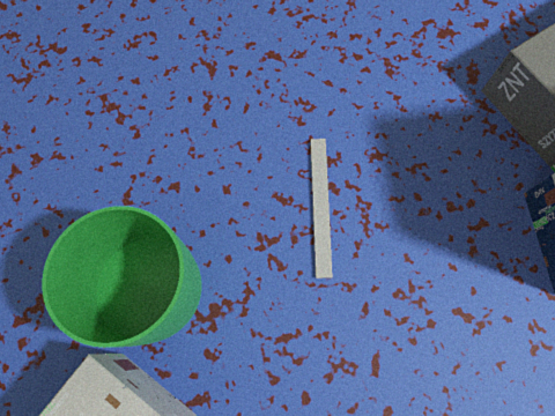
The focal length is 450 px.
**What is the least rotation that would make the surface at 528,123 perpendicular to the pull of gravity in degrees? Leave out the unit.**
90

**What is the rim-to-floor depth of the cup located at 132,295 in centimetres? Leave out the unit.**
6.2

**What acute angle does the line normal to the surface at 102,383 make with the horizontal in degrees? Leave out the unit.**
90

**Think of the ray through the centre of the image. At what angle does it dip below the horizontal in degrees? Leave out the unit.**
73

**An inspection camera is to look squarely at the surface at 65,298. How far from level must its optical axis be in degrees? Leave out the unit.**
1

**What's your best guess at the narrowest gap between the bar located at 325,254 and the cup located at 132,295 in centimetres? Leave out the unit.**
7.8

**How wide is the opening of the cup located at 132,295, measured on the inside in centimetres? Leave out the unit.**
7.3

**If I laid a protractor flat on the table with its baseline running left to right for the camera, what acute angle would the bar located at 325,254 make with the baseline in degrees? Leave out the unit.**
89

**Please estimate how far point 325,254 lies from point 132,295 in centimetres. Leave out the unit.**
13.4

